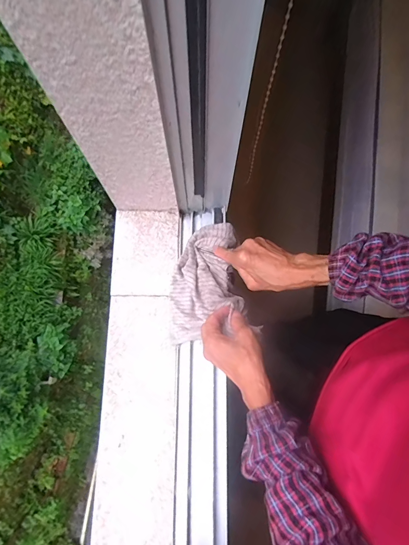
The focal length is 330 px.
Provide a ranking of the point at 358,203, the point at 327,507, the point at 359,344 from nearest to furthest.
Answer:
the point at 327,507 < the point at 359,344 < the point at 358,203

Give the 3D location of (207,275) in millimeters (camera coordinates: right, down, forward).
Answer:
(5, 5, 523)

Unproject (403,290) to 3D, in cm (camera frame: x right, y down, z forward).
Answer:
(22.2, 2.1, 36.8)

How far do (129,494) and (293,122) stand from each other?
1.21 m

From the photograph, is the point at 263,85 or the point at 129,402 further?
the point at 129,402

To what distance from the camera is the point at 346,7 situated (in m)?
1.15

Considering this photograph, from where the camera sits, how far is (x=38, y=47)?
27.9 centimetres

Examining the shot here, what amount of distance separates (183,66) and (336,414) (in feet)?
1.29

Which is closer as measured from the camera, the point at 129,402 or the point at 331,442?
the point at 331,442

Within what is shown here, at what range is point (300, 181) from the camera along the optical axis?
1291 millimetres

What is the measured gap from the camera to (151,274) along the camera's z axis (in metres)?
0.58

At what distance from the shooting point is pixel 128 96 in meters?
0.33

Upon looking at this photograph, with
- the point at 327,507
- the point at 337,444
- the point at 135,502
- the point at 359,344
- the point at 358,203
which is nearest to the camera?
the point at 327,507

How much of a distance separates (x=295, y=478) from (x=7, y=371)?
106.09 inches

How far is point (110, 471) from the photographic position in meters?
0.51

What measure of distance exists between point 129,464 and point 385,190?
0.87m

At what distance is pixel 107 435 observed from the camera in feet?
1.72

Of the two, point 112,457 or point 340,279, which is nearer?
point 340,279

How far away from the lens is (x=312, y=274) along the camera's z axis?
1.395 ft

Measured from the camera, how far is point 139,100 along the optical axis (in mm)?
333

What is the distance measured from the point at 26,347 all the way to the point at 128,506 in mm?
2358

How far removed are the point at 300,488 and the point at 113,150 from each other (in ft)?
1.44

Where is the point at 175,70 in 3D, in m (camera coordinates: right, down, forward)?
(-0.025, -0.176, 0.287)
